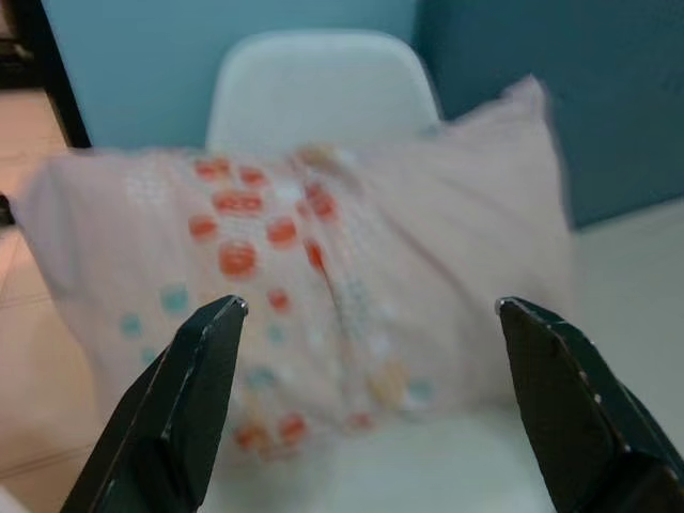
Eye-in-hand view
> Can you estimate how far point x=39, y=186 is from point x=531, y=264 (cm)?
roughly 51.4 centimetres
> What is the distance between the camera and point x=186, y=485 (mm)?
roughly 75 millimetres
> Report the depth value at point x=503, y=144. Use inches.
roughly 18.3 inches
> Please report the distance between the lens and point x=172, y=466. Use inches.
roughly 2.8 inches
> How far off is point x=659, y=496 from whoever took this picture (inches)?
roughly 2.5 inches
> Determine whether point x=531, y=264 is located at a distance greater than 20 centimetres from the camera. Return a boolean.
true
